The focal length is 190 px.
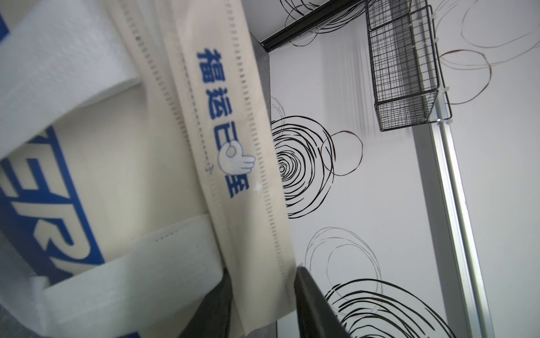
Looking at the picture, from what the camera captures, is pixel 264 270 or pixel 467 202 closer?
pixel 264 270

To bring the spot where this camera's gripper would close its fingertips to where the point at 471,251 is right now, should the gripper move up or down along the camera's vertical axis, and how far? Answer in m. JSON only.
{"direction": "down", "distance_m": 0.092}

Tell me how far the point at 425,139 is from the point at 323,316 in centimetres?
52.0

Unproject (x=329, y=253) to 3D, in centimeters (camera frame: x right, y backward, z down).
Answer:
(17.8, -52.3, 21.8)

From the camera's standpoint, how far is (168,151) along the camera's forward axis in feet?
0.27

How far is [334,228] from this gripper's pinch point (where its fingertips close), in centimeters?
48.3

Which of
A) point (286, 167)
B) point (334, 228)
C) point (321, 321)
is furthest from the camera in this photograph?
point (286, 167)

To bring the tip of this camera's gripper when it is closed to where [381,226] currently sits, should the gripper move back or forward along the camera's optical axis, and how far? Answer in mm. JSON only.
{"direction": "forward", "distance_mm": 371}

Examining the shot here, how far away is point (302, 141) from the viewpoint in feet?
1.99

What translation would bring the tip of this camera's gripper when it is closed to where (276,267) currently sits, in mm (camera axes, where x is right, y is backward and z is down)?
(5, 0, -4)

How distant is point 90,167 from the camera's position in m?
0.08

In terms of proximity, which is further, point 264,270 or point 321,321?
point 264,270

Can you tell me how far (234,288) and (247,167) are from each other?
57mm

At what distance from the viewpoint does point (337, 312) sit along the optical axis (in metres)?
0.49

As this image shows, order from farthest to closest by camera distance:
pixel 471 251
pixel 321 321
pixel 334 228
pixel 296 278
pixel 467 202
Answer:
1. pixel 334 228
2. pixel 467 202
3. pixel 471 251
4. pixel 296 278
5. pixel 321 321

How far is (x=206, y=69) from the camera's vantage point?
0.240 ft

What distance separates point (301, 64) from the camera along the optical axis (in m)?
0.65

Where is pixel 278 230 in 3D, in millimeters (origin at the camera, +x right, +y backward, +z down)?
(7, -94, 29)

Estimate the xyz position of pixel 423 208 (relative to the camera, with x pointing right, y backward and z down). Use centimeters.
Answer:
(35.8, -42.6, 8.5)

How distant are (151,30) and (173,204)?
0.215 ft

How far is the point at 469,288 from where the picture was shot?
0.34 metres

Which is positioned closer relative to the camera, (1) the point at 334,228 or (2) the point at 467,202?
(2) the point at 467,202

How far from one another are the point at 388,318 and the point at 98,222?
586 mm

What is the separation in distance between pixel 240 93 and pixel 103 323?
0.326 feet

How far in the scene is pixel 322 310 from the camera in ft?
0.22

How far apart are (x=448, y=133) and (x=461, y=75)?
0.14m

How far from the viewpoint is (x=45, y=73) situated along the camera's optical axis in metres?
0.07
